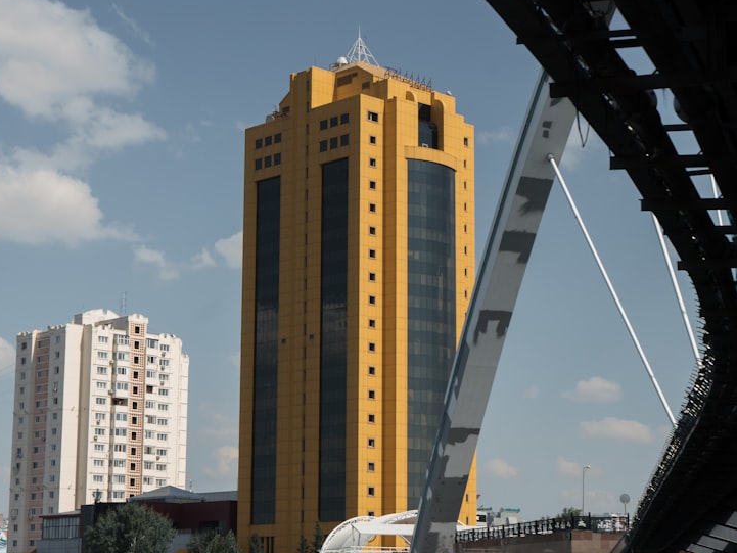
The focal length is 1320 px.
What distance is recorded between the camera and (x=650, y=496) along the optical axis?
1474 inches

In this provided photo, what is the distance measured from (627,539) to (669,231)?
3288cm

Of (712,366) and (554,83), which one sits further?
(712,366)

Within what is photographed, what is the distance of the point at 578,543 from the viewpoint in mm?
46511

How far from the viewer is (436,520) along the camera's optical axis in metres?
50.8

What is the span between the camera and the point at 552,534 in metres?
48.1

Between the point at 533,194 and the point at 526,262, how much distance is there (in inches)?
119

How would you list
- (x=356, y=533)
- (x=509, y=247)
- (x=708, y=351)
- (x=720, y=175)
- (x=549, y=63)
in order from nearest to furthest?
(x=549, y=63), (x=720, y=175), (x=708, y=351), (x=509, y=247), (x=356, y=533)

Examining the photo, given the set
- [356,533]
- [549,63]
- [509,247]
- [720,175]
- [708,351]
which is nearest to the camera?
[549,63]

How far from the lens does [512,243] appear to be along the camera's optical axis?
43095 millimetres

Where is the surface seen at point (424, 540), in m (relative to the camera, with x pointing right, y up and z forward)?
(2.19, -10.25, 51.45)

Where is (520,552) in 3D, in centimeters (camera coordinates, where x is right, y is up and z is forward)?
(573, -1038, 4984)

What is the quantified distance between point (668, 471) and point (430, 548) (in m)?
21.0

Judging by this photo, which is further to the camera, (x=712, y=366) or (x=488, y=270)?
(x=488, y=270)

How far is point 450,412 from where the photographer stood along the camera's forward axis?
47156 mm

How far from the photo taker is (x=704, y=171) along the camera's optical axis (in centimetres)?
1358

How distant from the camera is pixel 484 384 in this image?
46.5 metres

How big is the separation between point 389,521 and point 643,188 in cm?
6544

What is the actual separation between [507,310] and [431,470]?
8006 millimetres

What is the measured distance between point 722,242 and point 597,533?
31.9 m

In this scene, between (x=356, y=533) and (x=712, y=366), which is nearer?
(x=712, y=366)

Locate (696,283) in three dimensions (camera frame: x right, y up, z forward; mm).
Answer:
(4470, -97, 18052)

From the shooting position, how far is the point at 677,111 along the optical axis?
41.1 feet
